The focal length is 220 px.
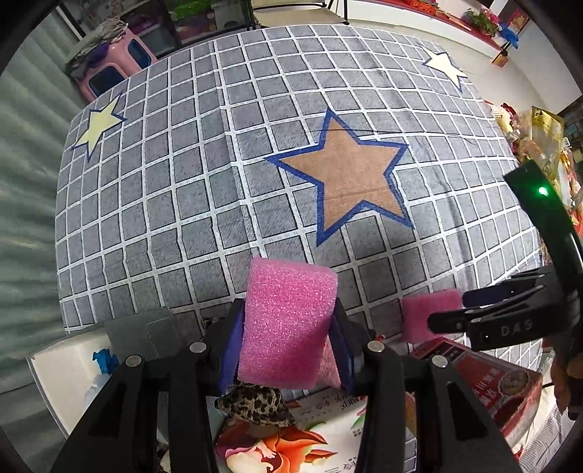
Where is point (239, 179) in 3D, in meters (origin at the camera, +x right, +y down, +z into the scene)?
(-0.060, -0.089, 0.277)

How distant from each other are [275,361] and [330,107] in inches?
13.37

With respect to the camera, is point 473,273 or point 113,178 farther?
point 113,178

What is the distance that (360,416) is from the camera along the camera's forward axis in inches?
6.69

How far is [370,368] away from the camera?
0.069 meters

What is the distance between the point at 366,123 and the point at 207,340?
342 mm

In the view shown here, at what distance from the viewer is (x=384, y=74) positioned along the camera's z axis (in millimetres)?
296

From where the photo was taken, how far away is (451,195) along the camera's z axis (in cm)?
26.8

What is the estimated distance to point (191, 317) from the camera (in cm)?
25.1

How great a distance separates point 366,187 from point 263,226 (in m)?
0.142

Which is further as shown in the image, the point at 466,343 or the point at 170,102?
the point at 170,102

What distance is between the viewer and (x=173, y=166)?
0.925ft

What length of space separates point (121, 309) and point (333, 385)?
0.305 metres

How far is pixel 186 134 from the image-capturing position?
0.946 feet

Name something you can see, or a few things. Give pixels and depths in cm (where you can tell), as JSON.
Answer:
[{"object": "pink plastic stool", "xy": [117, 66]}, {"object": "flower-printed bag", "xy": [292, 444]}, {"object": "pink foam block", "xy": [292, 291], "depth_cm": 10.2}, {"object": "white grid", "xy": [182, 204], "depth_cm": 27.4}]

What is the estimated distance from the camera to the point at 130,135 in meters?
0.291

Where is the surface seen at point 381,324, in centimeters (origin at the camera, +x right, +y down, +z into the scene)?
(11.7, 9.5, 24.6)
